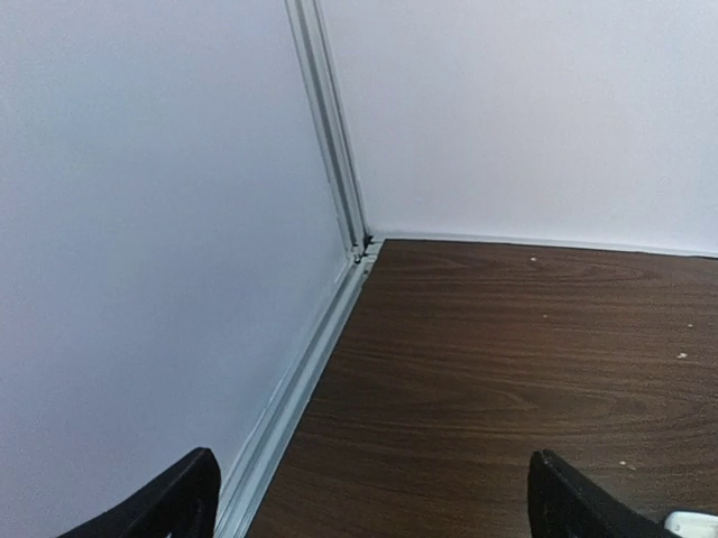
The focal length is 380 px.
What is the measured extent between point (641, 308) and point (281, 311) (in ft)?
1.268

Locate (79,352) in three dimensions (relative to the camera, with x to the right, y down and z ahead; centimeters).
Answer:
(-16.6, 4.1, 17.1)

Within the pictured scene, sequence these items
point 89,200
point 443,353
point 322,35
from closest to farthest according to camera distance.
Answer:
point 89,200 < point 443,353 < point 322,35

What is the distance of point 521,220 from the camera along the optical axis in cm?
46.5

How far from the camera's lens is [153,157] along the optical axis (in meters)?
0.220

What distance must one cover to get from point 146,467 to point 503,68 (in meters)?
0.499

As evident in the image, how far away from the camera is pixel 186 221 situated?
257 mm

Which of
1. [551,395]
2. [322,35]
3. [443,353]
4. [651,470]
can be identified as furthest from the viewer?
[322,35]

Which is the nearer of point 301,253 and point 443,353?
point 443,353

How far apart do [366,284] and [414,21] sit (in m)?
0.316

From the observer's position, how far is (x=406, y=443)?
284 mm

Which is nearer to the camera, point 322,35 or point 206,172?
point 206,172

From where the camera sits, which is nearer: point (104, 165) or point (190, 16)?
point (104, 165)

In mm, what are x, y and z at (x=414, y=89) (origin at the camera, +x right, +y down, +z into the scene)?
(55, -228, 407)

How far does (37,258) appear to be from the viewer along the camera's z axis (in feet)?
0.479

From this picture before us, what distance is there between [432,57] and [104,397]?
445mm

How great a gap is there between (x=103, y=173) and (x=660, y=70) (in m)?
0.526

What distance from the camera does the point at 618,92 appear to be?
1.072 ft

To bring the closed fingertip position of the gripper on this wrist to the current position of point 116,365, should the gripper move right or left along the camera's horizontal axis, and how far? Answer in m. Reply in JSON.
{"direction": "left", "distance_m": 0.159}

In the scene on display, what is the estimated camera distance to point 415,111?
0.425 metres

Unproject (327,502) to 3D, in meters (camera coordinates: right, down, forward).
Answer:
(-0.032, 0.169, 0.253)

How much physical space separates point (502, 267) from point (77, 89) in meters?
0.437

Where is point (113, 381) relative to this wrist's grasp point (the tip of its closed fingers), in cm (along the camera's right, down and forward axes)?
(-16.0, 1.0, 10.1)

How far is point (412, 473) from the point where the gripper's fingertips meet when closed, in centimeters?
19.6

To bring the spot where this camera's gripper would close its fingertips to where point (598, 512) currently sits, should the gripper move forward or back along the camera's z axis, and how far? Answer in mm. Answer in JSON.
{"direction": "back", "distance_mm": 34}

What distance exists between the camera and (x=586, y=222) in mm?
433

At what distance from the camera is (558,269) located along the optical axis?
0.408m
